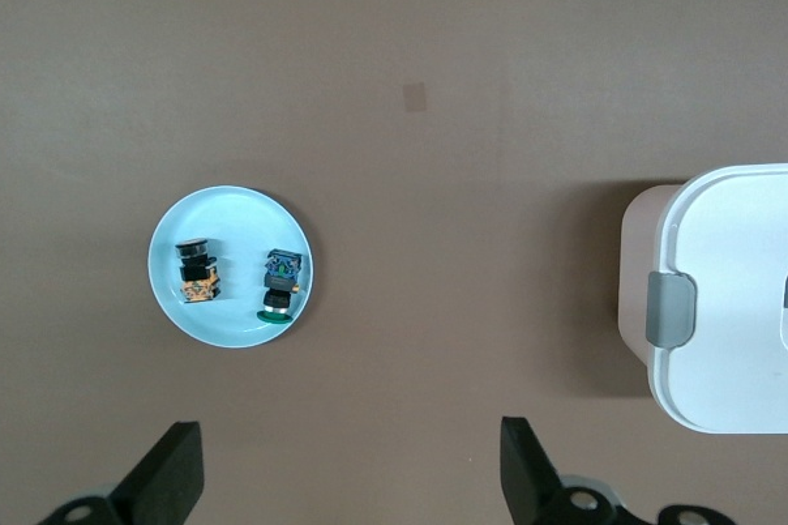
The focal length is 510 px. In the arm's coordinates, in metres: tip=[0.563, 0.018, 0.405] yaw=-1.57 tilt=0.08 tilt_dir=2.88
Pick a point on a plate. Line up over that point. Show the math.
Plate: pixel (244, 225)
Spot straight below the gripper: (385, 232)
Offset right in the picture ≈ -0.158 m
Offset up in the picture ≈ 0.010 m
Picture right, in the arm's axes = (cos(yaw), sin(yaw)) = (cos(-1.57), sin(-1.57)) = (0.001, -1.000)
Picture up, in the arm's axes = (-sin(yaw), cos(yaw)) = (1.000, 0.001)
Move = offset right × picture right + offset up × picture up = -0.158 × (0.001, -1.000) + 0.010 × (1.000, 0.001) = (0.010, 0.158) m
Target = tip + move = (0.563, 0.018) + (0.010, 0.158) = (0.573, 0.176) m
Length of the move = √(0.010² + 0.158²) = 0.158 m
Lined up before moving (within 0.02 m)? 0.158 ≥ 0.02, so no
